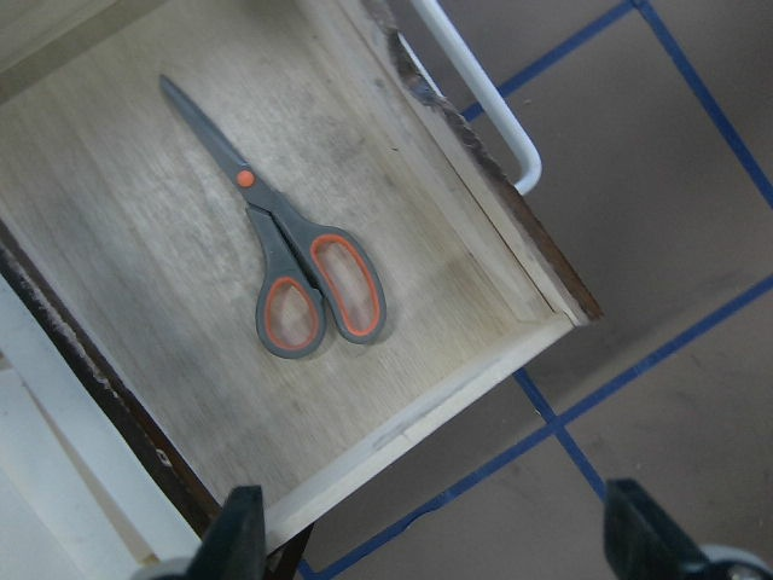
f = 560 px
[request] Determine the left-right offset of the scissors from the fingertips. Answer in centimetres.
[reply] The lateral shift required before the jaws line up with the scissors is 6.4 centimetres left.
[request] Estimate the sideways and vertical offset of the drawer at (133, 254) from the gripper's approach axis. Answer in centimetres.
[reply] To line the gripper up with the drawer at (133, 254) in its own frame, it should move 16.4 centimetres left and 6.2 centimetres up.
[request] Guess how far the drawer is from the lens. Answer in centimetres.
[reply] The camera is separated from the drawer by 32.9 centimetres.
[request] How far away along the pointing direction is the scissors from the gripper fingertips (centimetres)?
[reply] The gripper's remaining advance to be level with the scissors is 17.4 centimetres.
